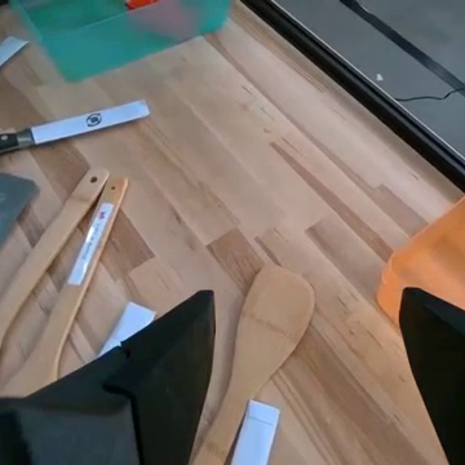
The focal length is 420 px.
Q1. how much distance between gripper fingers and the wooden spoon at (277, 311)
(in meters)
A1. About 0.282 m.

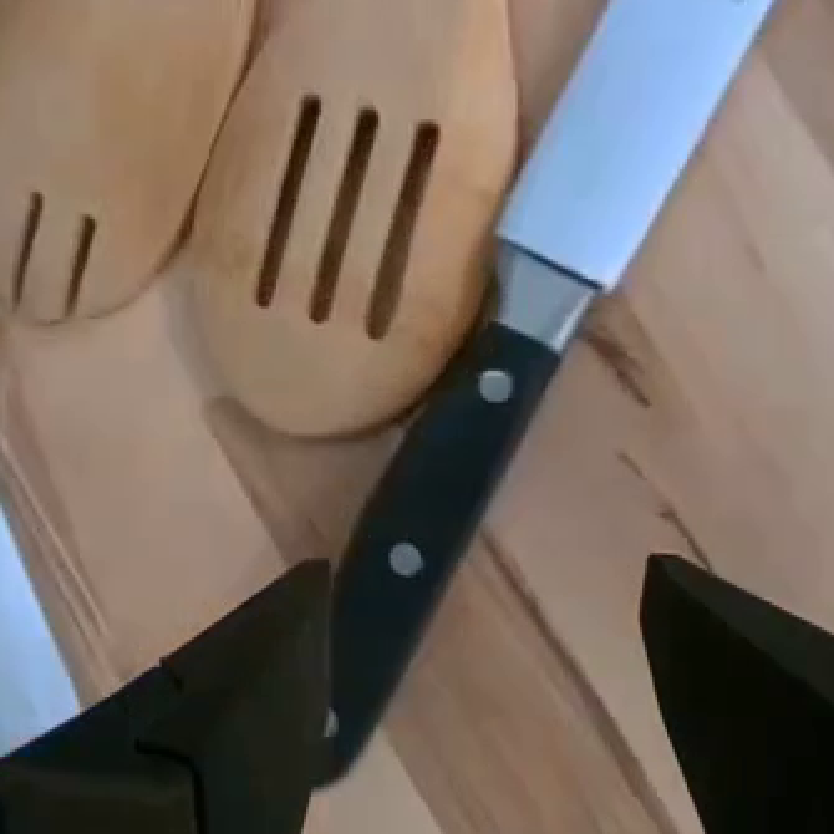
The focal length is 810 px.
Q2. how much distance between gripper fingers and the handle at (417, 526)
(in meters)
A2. About 0.045 m.

